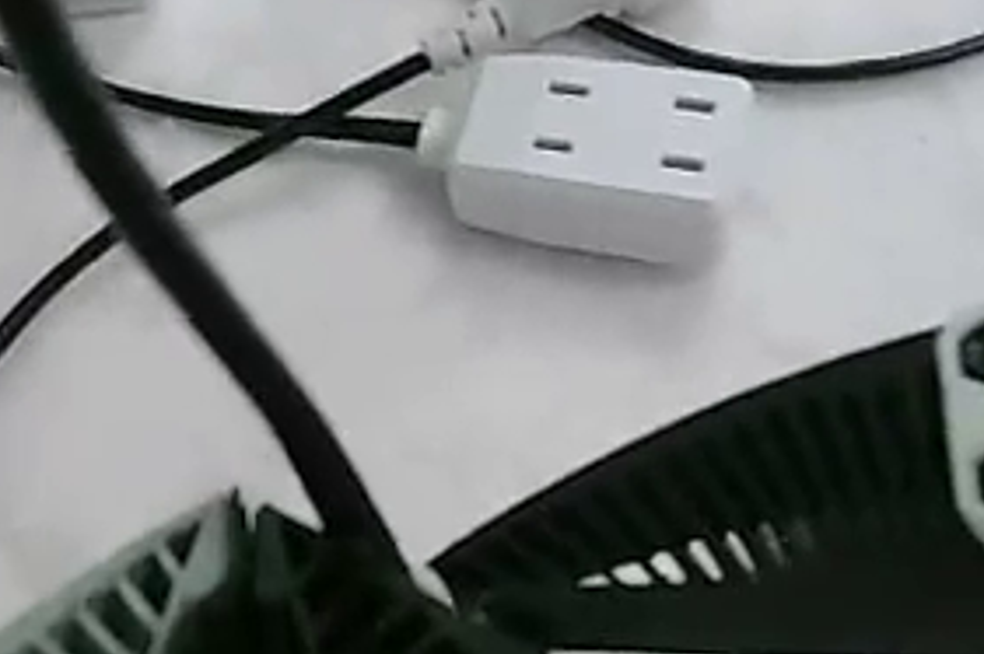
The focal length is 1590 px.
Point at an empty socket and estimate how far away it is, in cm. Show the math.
Position in the image: (593, 148)
Endpoints: (422, 132), (741, 177)
Apparent span = sqrt((741 - 422)**2 + (177 - 132)**2) = 322 px
Real span ~ 5.0 cm
Depth = focal length * real span / apparent span = 1590 * 5.0 / 322 = 24.7 cm
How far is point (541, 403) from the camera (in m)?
0.243
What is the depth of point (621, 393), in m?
0.243
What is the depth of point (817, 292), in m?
0.247
